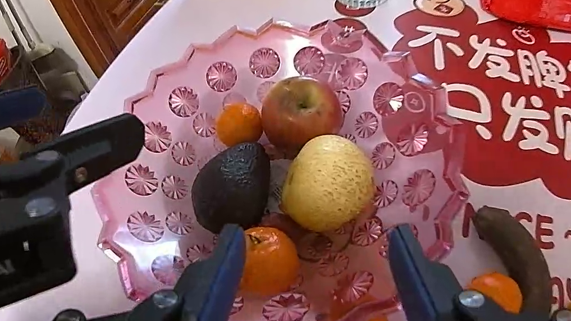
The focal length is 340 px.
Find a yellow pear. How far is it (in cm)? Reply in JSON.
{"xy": [328, 182], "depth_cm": 21.4}
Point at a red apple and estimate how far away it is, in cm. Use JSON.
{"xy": [302, 108], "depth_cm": 26.1}
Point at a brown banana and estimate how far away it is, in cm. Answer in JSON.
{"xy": [518, 256], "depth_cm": 21.5}
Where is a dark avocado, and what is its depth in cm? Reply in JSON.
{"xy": [232, 186], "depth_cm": 23.4}
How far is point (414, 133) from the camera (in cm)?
25.8
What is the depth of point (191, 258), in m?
0.228
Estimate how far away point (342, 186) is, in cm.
21.4
